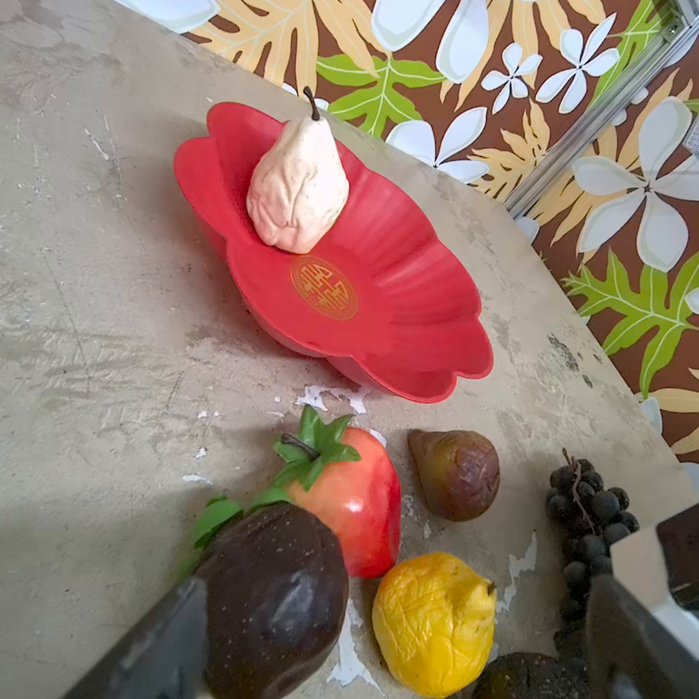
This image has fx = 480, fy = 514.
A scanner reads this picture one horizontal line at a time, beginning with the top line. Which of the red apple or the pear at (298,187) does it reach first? the pear
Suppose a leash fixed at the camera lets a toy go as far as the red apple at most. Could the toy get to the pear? no
